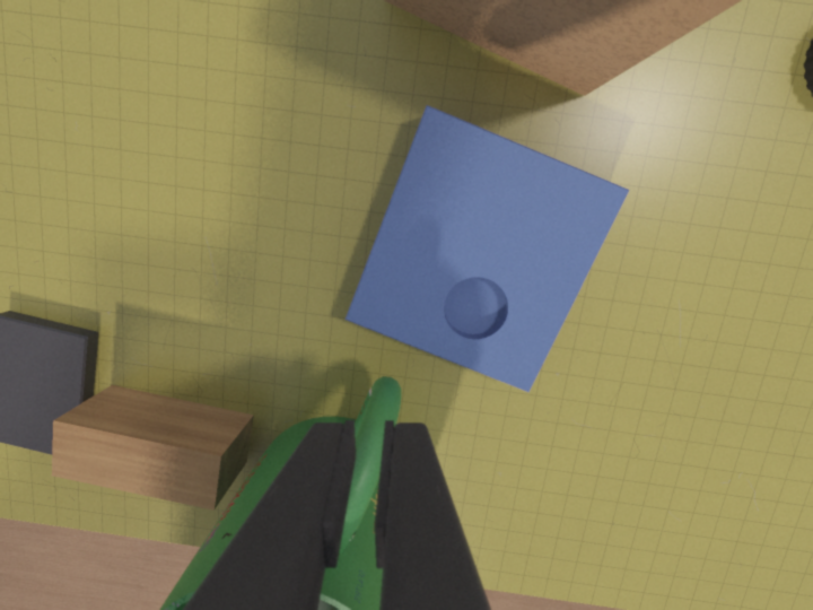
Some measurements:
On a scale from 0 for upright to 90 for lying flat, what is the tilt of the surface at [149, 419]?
Approximately 0 degrees.
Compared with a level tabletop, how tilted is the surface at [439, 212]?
Approximately 0 degrees.
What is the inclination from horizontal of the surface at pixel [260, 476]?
Approximately 89 degrees.
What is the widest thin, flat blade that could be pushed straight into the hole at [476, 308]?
Approximately 2.3 centimetres.
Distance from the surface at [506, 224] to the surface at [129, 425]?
Approximately 16.1 centimetres.
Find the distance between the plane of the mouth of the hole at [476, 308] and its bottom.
Approximately 0.7 centimetres.
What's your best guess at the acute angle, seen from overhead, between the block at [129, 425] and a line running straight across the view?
Approximately 12 degrees.
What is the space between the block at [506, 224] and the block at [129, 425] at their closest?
Approximately 6.8 centimetres.
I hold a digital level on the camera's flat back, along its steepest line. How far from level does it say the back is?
Approximately 14 degrees.
